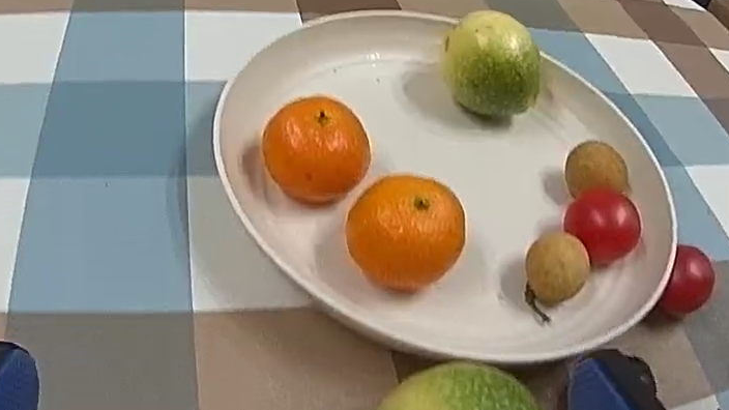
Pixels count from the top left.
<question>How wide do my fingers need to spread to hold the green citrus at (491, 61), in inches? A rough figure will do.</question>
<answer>roughly 2 in</answer>
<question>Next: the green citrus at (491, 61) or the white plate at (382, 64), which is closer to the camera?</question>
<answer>The green citrus is closer.</answer>
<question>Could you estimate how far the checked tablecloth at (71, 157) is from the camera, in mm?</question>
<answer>That's 286 mm.</answer>
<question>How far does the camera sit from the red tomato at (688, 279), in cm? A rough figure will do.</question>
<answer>The red tomato at (688, 279) sits about 25 cm away.</answer>
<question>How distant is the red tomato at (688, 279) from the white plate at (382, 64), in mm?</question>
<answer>roughly 201 mm</answer>
